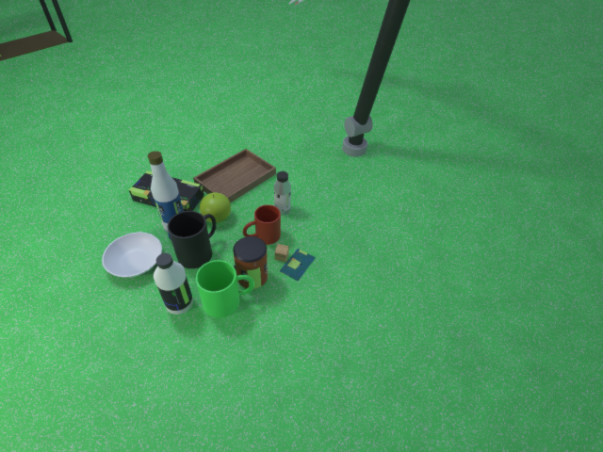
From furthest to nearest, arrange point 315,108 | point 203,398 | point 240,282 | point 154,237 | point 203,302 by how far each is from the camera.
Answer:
1. point 315,108
2. point 154,237
3. point 240,282
4. point 203,302
5. point 203,398

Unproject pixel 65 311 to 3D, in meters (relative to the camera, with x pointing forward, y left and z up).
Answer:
(0.845, 0.516, -0.186)

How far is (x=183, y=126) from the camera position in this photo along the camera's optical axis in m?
1.341

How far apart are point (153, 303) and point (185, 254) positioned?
128 mm

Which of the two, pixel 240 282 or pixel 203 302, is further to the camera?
pixel 240 282

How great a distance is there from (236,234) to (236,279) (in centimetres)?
22.5

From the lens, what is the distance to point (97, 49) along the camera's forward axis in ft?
5.653

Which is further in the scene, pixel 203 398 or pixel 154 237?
pixel 154 237

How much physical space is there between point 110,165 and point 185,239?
20.20 inches

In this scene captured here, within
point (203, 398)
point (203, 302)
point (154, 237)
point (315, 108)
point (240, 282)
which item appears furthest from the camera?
point (315, 108)

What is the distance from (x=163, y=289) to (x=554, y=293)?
898 mm

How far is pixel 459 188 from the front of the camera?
46.24 inches

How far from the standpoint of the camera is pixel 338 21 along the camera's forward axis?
206.7 cm

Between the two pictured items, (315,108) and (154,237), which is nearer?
(154,237)

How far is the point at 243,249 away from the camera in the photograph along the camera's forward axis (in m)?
0.841

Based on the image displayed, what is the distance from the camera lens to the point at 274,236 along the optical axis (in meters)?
0.982

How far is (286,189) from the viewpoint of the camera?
1.007 m

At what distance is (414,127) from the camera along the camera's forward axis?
139.4cm

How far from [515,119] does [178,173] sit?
1242 mm

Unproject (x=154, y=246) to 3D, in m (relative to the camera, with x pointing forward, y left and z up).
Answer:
(0.958, 0.365, -0.050)

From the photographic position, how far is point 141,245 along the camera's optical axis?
966mm

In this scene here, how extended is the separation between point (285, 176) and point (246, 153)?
0.297 meters

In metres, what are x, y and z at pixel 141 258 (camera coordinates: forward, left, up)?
(0.945, 0.390, -0.079)
